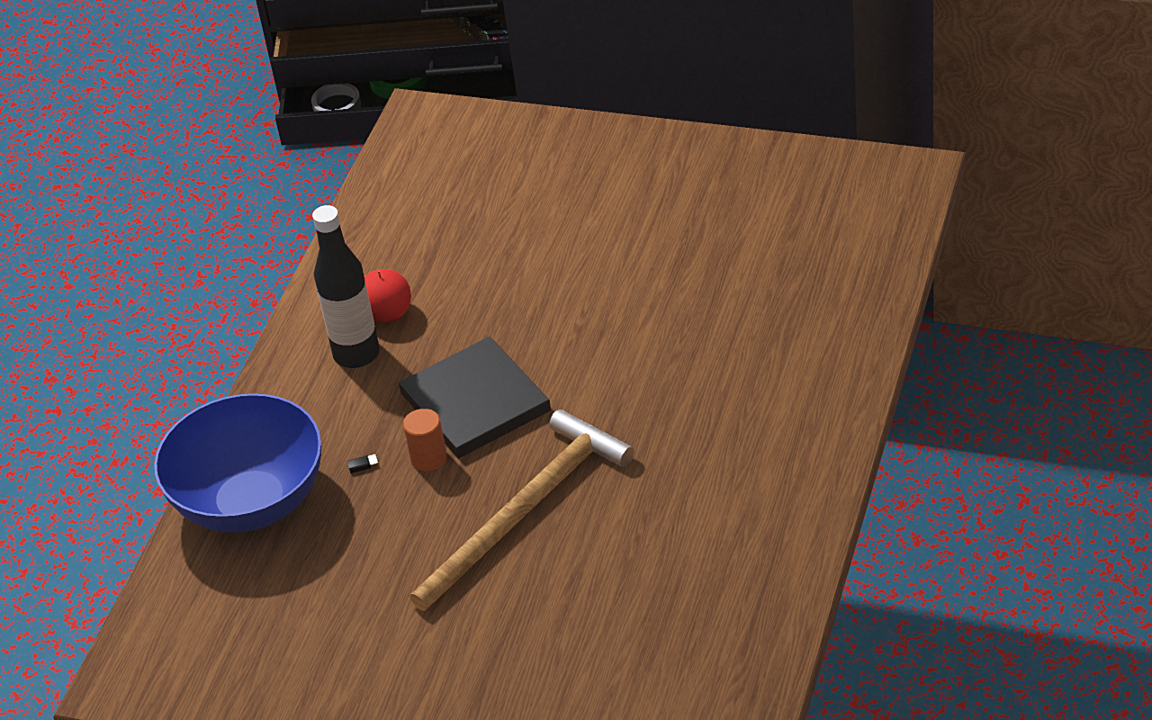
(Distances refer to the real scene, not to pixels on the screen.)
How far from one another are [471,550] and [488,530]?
0.034 metres

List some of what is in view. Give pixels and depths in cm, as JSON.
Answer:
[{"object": "bottle", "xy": [343, 294], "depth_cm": 306.3}, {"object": "hammer", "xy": [525, 500], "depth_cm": 292.6}]

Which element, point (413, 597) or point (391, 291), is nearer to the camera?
point (413, 597)

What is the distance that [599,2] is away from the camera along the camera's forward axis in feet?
11.961

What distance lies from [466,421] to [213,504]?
31.8cm

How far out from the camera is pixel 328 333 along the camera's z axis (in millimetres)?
3130

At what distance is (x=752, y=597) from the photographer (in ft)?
9.247

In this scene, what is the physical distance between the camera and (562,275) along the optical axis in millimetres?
3233

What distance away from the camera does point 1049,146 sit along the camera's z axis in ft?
12.996

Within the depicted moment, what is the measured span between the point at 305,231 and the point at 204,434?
5.394 ft

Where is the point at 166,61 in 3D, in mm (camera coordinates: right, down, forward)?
(-824, -601, 5060)

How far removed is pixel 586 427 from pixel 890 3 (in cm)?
111.8

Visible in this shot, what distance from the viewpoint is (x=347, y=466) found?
9.933 feet

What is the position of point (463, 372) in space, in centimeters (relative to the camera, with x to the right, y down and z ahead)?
(-13.9, 1.5, 309.5)

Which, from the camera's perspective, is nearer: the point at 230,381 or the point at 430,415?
the point at 430,415

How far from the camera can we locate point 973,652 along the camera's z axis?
12.424ft

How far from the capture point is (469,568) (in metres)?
2.880
